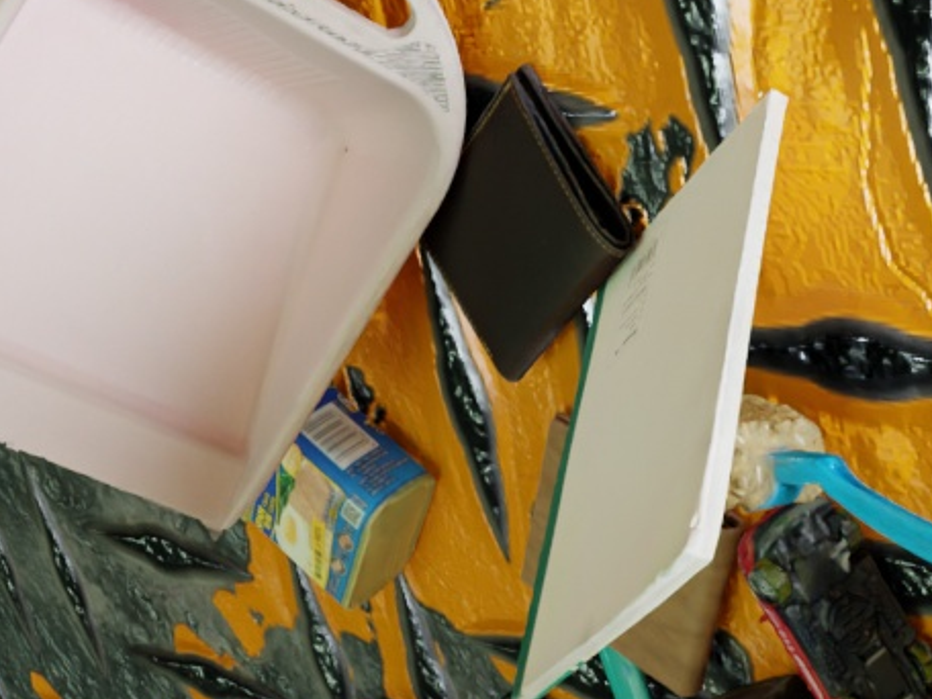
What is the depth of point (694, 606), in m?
0.876
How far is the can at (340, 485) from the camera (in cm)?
100.8
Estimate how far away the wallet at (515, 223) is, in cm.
83.5
